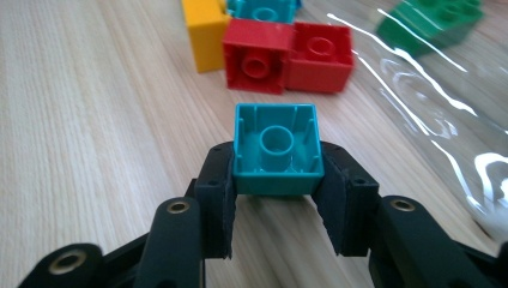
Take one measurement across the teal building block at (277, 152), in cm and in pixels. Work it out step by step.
Physical size ~ 3.0 cm
Edge pixels: (277, 105), (277, 195)
Size in the image = 195 - 105 = 90 px
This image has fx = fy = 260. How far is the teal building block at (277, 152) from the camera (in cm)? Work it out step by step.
Depth = focal length * physical size / size in the image = 260 * 3.0 / 90 = 8.7 cm
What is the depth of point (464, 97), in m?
0.145
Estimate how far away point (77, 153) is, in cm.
12.5
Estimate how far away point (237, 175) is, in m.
0.080
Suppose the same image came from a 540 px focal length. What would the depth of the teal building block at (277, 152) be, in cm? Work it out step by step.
Depth = focal length * physical size / size in the image = 540 * 3.0 / 90 = 18.0 cm
